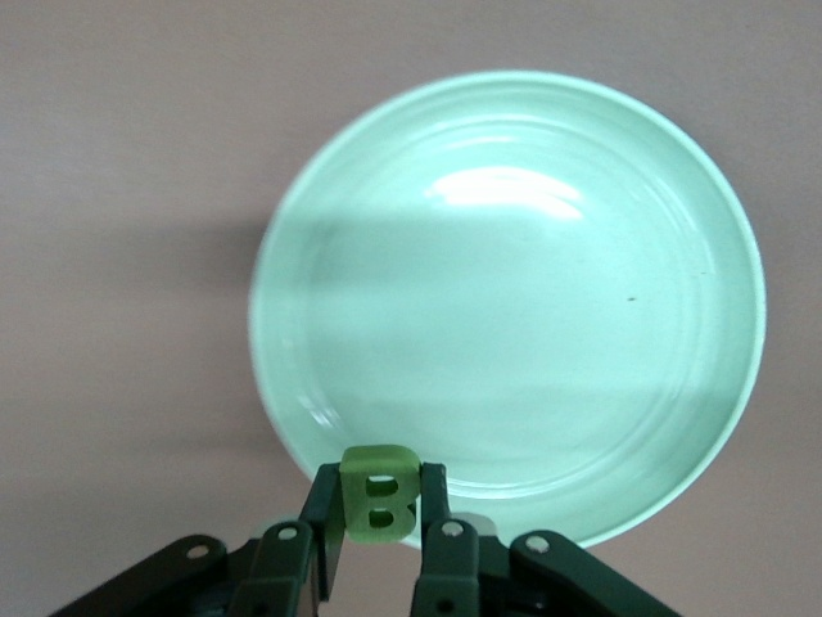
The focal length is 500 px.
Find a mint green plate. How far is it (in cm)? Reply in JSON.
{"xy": [509, 286], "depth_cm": 20.8}
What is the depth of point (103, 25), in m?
0.20
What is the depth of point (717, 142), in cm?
19.2
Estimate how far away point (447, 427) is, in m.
0.22
